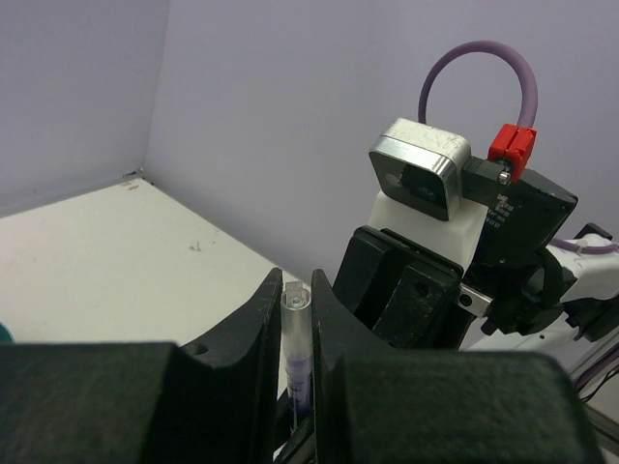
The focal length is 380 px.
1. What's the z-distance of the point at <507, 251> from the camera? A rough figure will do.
about 9 inches
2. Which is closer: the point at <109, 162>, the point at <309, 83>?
the point at <309, 83>
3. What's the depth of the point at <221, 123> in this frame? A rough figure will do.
about 32 inches
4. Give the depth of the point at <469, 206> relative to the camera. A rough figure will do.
about 7 inches
